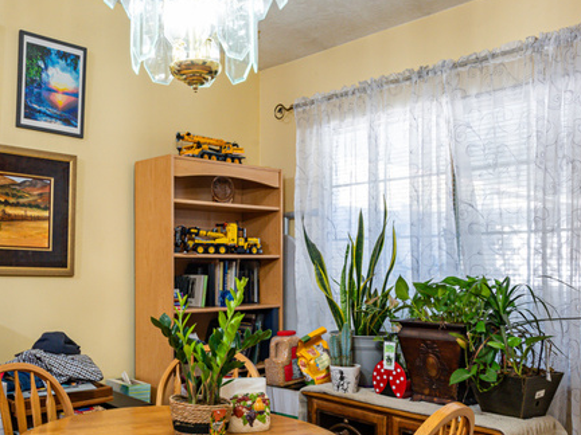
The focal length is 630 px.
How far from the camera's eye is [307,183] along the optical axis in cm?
385

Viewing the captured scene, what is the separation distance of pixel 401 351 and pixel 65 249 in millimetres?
1708

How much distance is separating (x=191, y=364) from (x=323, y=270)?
5.18ft

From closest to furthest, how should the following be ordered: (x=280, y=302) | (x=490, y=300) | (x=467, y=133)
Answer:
(x=490, y=300)
(x=467, y=133)
(x=280, y=302)

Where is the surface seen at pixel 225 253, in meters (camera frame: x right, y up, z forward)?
(-0.39, -0.21, 3.63)

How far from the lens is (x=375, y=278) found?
3.43 m

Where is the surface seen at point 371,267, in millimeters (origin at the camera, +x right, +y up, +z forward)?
(394, -264, 3266)

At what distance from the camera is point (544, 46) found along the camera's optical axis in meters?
2.99

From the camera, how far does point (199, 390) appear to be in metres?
1.92

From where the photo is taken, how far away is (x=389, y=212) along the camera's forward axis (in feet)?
11.3

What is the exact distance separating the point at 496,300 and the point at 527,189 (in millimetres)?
590

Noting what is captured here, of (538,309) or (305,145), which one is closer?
(538,309)

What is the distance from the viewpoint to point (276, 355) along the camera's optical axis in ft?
11.6

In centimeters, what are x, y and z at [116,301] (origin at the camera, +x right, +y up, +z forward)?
(-95, -46, 333)

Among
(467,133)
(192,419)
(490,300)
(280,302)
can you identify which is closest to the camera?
(192,419)

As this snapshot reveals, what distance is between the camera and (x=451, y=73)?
3282 millimetres

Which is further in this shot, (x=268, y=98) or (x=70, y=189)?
(x=268, y=98)

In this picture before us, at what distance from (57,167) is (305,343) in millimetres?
1554

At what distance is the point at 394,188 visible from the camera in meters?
3.45

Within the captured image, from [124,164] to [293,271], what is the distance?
48.8 inches

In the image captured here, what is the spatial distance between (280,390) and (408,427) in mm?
1023

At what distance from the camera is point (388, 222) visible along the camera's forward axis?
11.3ft
